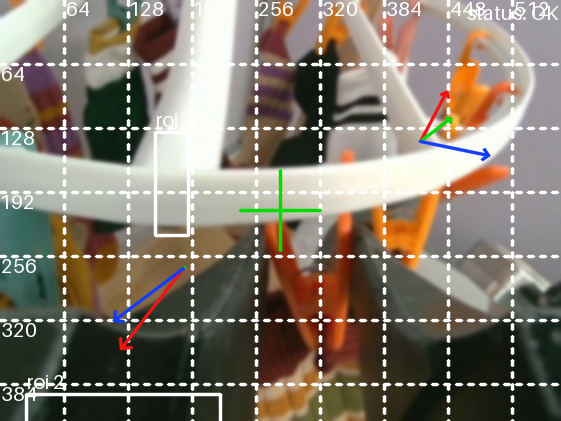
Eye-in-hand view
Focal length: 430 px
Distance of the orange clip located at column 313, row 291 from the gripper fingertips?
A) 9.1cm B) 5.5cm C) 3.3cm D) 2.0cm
D
